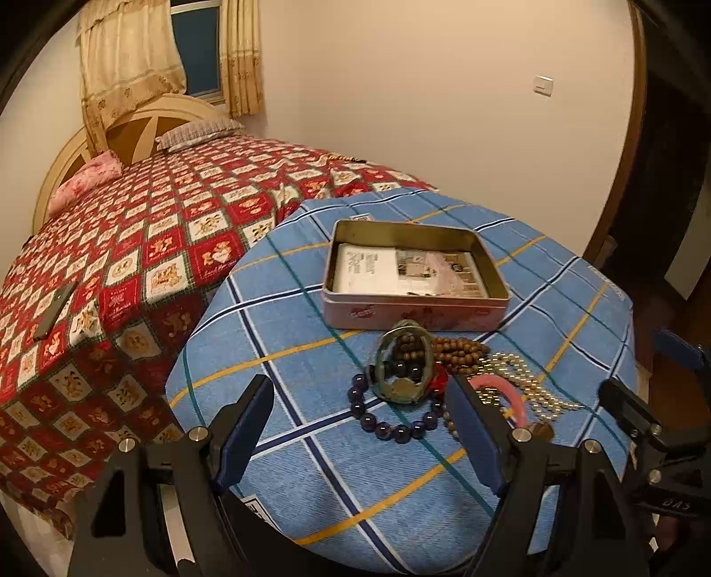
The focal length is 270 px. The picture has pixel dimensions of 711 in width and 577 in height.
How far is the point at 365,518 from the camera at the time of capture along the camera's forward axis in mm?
145

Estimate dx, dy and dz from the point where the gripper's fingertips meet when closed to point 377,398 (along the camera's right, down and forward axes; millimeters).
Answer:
(17, 45, 95)

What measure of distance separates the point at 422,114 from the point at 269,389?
5.487ft

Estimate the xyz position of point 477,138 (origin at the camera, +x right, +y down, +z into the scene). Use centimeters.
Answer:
(61.9, -86.4, 112.0)

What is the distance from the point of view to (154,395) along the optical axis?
422mm

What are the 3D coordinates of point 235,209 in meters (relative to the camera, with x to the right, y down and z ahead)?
(-0.242, -0.191, 0.480)

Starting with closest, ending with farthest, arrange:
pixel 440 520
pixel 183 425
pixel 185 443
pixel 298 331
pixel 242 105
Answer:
pixel 185 443 → pixel 440 520 → pixel 183 425 → pixel 298 331 → pixel 242 105

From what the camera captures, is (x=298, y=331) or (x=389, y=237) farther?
(x=389, y=237)

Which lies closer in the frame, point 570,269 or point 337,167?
point 570,269

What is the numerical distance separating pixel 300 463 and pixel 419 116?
169.2 cm

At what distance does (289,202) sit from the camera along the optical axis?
498 millimetres

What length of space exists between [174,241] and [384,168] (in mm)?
609

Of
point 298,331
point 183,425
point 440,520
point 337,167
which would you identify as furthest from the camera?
point 337,167

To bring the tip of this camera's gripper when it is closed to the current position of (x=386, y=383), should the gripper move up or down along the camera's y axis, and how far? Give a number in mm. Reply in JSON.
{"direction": "down", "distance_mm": 29}

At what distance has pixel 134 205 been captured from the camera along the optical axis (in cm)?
60.6

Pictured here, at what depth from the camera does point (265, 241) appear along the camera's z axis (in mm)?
383

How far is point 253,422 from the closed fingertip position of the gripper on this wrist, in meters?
0.058

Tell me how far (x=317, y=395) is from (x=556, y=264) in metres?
0.429

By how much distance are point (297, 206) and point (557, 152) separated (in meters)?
1.203

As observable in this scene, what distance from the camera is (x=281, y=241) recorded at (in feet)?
1.258

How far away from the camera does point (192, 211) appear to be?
1.584 feet

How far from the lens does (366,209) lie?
45.6 cm

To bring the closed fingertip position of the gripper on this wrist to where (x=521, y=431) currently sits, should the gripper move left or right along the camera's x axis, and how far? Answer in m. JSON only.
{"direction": "right", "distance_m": 0.053}

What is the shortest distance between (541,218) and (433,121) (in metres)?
0.791

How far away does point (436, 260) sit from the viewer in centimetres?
37.2

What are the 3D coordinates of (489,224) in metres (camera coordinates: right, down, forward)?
(0.242, -0.149, 0.446)

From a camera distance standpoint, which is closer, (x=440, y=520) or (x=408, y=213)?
(x=440, y=520)
